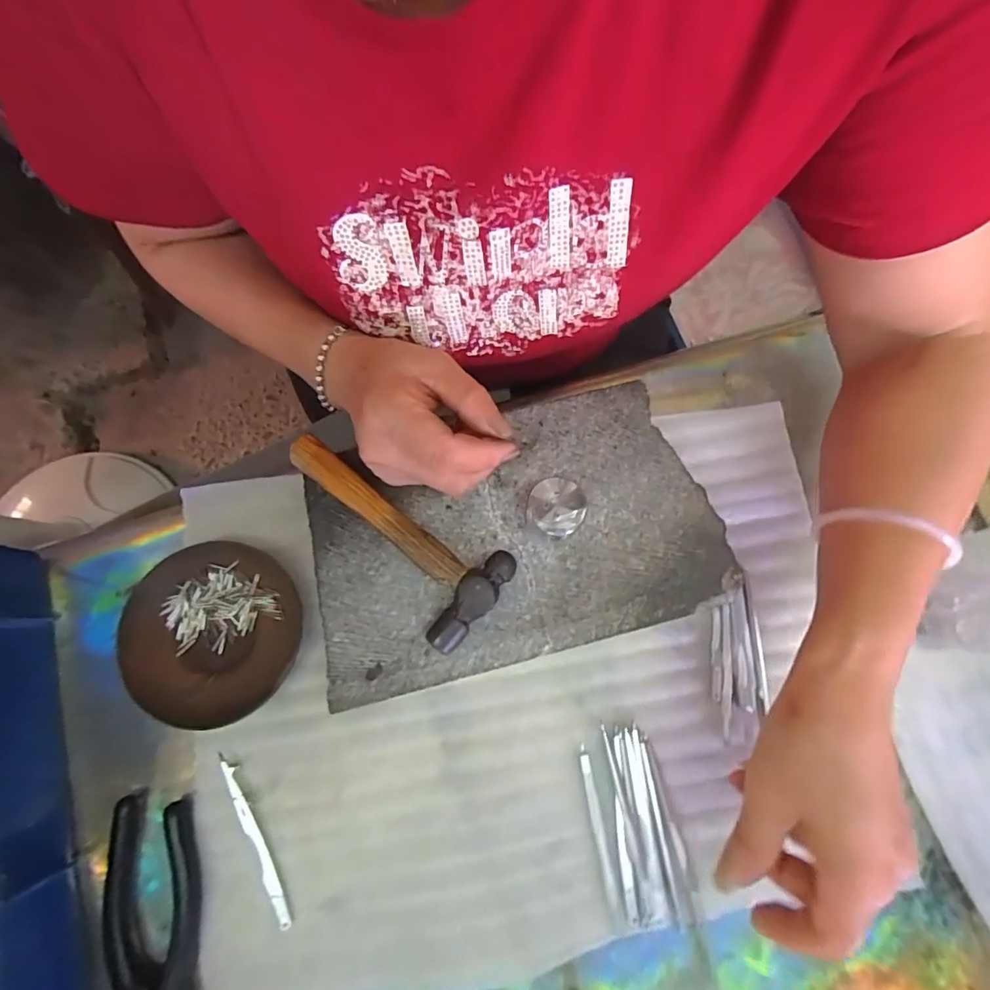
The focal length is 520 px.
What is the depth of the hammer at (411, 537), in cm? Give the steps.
Edges: (290, 447), (512, 578)
Actual size parallel to the image plane ≈ 15.2 cm
Apparent size = √((512 − 290)² + (578 − 447)²) = 258 px
Depth = focal length × actual size ÷ apparent size = 520 × 15.2 ÷ 258 = 30.6 cm
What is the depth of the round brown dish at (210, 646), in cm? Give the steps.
Edges: (209, 541), (209, 730)
Actual size parallel to the image plane ≈ 12.6 cm
Apparent size = 730 − 541 = 189 px
Depth = focal length × actual size ÷ apparent size = 520 × 12.6 ÷ 189 = 34.7 cm
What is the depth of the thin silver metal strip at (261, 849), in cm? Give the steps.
Edges: (221, 756), (287, 930)
Actual size parallel to the image plane ≈ 11.4 cm
Apparent size = √((287 − 221)² + (930 − 756)²) = 186 px
Depth = focal length × actual size ÷ apparent size = 520 × 11.4 ÷ 186 = 31.9 cm
